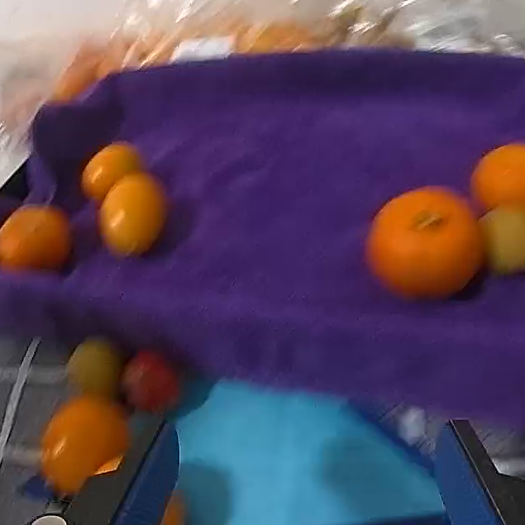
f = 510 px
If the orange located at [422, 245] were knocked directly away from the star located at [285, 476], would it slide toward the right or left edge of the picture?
right
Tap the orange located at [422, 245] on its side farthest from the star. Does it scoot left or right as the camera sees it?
left
